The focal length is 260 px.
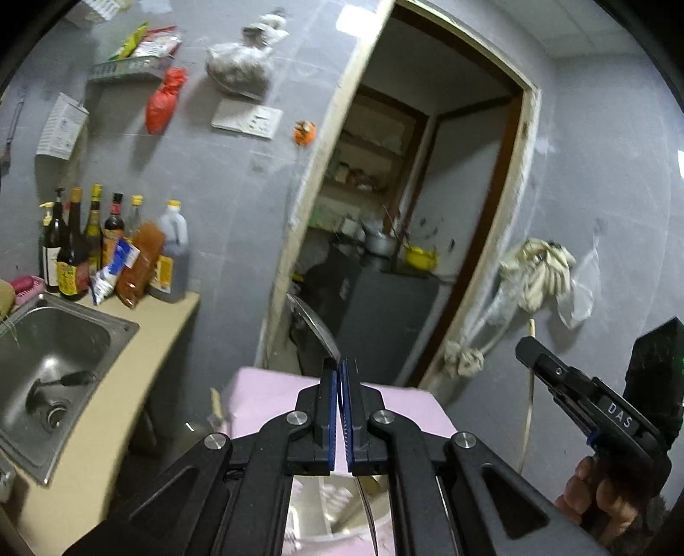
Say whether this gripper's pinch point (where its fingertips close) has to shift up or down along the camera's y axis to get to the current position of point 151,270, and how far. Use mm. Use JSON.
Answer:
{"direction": "up", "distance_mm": 103}

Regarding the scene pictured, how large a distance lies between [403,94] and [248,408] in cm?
226.1

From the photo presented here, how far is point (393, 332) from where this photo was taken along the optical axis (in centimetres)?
137.1

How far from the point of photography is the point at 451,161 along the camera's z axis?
1444 millimetres

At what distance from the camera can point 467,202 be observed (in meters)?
1.270

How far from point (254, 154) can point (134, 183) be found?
36.5 centimetres

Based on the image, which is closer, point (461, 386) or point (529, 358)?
point (529, 358)

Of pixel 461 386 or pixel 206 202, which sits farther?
pixel 461 386

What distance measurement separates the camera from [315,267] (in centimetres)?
176.6

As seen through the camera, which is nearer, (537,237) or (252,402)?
(252,402)

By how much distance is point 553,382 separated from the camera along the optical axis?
0.410 feet

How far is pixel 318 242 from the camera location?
2015 millimetres

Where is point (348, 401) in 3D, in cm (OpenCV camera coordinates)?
(0.4, 3.7, 8.9)

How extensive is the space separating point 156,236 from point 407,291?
1.112 meters

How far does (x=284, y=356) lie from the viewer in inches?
73.43

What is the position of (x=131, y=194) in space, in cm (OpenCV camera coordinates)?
(-58.2, -29.1, 53.1)

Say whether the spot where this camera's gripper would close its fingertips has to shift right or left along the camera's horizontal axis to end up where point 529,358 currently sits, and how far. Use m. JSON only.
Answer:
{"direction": "right", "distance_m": 0.133}

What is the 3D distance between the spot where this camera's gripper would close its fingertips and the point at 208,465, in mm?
85

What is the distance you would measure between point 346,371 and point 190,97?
0.784 meters

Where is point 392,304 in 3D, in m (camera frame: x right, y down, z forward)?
(0.269, 0.031, 1.290)

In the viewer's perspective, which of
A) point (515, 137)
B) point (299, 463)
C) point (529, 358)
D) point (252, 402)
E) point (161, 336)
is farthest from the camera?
point (515, 137)

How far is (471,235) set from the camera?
3.996ft

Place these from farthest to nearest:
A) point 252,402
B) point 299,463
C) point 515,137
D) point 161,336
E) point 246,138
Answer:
point 515,137, point 246,138, point 161,336, point 252,402, point 299,463

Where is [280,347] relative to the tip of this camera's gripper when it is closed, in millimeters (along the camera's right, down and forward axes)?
(-416, 328, 1736)

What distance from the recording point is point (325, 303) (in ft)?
4.943

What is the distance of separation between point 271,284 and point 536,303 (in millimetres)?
887

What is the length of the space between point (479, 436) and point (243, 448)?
1118 mm
